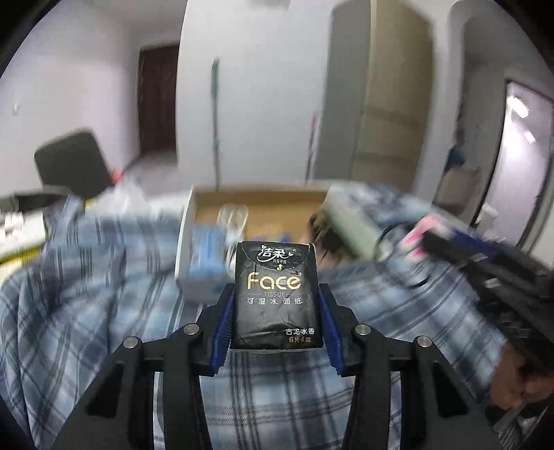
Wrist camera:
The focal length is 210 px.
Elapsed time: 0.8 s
**Question:** depth of the surface at (153, 318)
**Answer:** Around 6.6 in.

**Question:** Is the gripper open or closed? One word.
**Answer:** Closed

**Question:** What's the range from the camera to the surface at (170, 206)?
**Answer:** Around 14.3 in.

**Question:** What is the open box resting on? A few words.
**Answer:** A plaid cloth

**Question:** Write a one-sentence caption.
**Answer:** A gripper holds a small black tissue pack above a plaid cloth, with an open box of items behind it.

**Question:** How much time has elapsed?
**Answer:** 0.8 s

